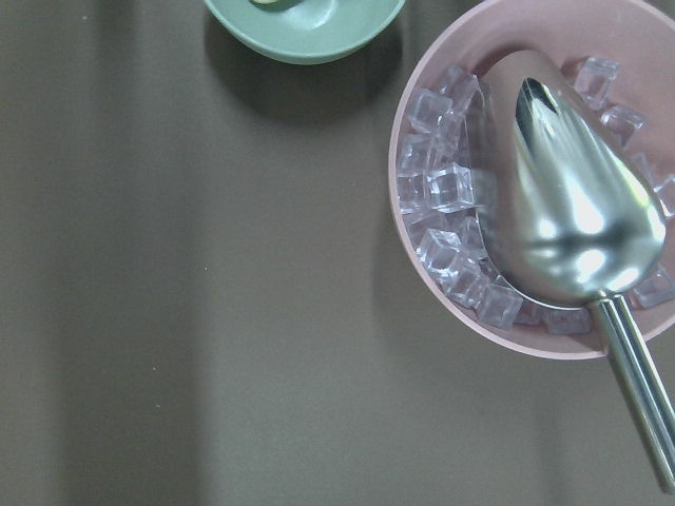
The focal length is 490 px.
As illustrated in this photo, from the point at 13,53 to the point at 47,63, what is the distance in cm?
2.3

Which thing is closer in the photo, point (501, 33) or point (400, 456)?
point (501, 33)

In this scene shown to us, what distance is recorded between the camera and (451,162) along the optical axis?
28.7cm

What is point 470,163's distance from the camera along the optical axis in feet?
0.947

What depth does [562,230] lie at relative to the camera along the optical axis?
252 mm

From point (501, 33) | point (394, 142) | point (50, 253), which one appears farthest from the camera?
point (50, 253)

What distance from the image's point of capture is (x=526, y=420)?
0.348 m

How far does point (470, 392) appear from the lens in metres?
0.344

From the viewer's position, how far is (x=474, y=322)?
253mm

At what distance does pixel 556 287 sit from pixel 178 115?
0.843 ft

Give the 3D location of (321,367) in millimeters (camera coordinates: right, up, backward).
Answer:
(-12, -79, -334)

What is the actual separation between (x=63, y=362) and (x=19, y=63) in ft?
0.646

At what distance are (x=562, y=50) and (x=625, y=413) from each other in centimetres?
25.9

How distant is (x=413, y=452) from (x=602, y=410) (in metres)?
0.142

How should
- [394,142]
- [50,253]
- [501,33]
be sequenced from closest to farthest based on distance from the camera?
1. [394,142]
2. [501,33]
3. [50,253]

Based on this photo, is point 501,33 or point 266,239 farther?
point 266,239

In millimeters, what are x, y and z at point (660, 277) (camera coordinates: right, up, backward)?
(183, -15, -277)

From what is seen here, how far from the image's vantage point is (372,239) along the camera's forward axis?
33.9 cm

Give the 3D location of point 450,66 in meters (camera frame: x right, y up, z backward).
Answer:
(0.066, 0.108, -0.286)

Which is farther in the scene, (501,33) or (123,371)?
(123,371)

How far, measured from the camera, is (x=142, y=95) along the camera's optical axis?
324mm

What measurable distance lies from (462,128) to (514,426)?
212 millimetres

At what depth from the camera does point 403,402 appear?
1.113ft
